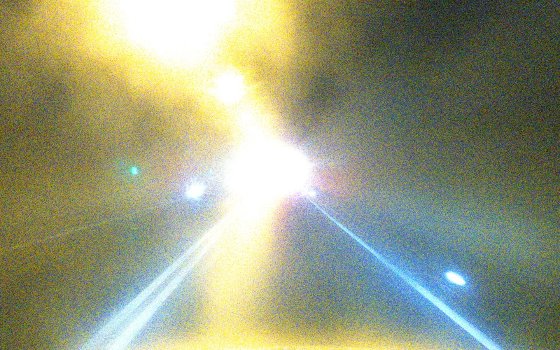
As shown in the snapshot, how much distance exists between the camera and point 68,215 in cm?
1440

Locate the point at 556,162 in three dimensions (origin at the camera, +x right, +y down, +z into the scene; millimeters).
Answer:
(3657, -127, 6329)

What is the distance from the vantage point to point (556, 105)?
248 inches

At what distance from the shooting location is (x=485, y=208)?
830cm

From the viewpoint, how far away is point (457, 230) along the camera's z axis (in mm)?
9358

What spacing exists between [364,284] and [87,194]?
1286 centimetres

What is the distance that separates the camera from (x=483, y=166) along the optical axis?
8506mm

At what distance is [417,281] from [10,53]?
412 inches

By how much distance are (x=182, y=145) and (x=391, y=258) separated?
2612 centimetres

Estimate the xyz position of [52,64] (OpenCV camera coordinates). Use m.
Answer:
(-6.49, -2.89, 13.20)

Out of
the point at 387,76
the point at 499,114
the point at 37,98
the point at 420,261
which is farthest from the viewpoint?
the point at 387,76

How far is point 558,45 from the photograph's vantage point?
6.20 m

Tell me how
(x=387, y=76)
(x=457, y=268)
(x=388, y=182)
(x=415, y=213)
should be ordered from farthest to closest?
(x=388, y=182), (x=387, y=76), (x=415, y=213), (x=457, y=268)

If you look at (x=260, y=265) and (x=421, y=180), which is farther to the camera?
(x=421, y=180)

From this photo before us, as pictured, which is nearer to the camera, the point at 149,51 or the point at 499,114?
the point at 499,114

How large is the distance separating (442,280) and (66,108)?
12.8 meters

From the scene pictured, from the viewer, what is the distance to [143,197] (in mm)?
23080

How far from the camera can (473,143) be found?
8.89m

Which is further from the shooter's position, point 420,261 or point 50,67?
point 50,67

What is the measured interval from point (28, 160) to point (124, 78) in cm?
536

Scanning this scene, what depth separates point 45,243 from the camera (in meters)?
10.2

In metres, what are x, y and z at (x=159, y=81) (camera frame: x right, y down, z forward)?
(-4.99, -3.47, 18.89)

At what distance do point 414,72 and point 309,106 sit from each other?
15.1 metres
